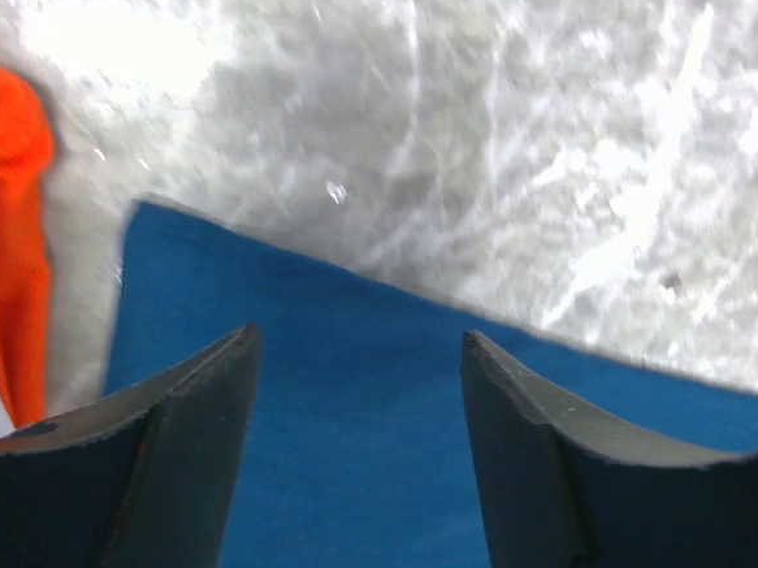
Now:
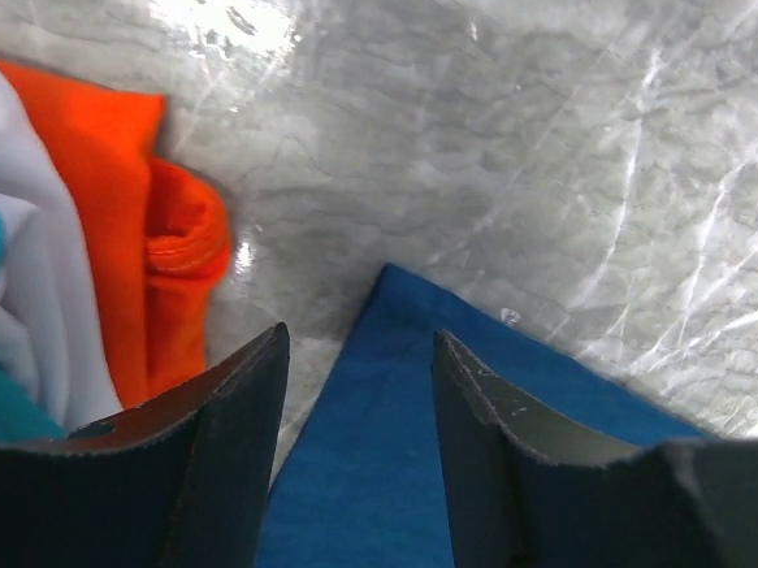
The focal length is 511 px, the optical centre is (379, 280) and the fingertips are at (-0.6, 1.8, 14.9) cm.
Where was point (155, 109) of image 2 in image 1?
out of view
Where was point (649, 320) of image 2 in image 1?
[462, 183]
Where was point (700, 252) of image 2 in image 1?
[491, 114]
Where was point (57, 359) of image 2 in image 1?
out of view
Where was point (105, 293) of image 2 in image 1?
out of view
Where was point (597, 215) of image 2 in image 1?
[393, 85]
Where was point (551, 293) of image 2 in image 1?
[369, 162]
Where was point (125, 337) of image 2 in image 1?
out of view
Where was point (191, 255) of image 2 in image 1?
[5, 138]
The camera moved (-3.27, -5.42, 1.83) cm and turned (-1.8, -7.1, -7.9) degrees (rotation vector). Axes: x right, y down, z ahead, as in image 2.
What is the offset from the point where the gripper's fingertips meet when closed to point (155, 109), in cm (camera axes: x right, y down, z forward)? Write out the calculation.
Same point in image 1: out of view, so can't triangulate
Depth by eye ≈ 13.6 cm
Right of the camera = (x - centre x) · depth / focal length = (155 - 379) · 13.6 / 511 = -6.0 cm
Down from the camera = (y - centre y) · depth / focal length = (109 - 280) · 13.6 / 511 = -4.6 cm
Offset = (right, down, depth) - fingertips = (-6.0, -4.6, 13.6) - (-0.6, 1.8, 14.9) = (-5.4, -6.4, -1.3) cm
Would the fingertips close on that exact spot? no
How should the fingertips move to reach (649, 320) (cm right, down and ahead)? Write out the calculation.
Same point in image 1: (462, 183)
Lens distortion: small
With the camera's turn undone = (462, 183) rotated by (1.8, 7.1, 7.9) degrees = (544, 180)
Disparity in y = 180 - 320 = -140 px
Pixels from centre = 180 - 280 = -100 px
Depth = (focal length · move down - pixels from centre · move ahead) / disparity = (511 · (-5.42) - (-100) · 1.83) / (-140) = (-2769.62 - (-183)) / (-140) = -2586.62 / (-140) = 18.5 cm
Right of the camera = (x - centre x) · depth / focal length = (649 - 379) · 18.5 / 511 = 9.8 cm
Down from the camera = (y - centre y) · depth / focal length = (320 - 280) · 18.5 / 511 = 1.4 cm
Offset = (right, down, depth) - fingertips = (9.8, 1.4, 18.5) - (-0.6, 1.8, 14.9) = (10.4, -0.4, 3.6) cm
Would the fingertips close on that exact spot? no
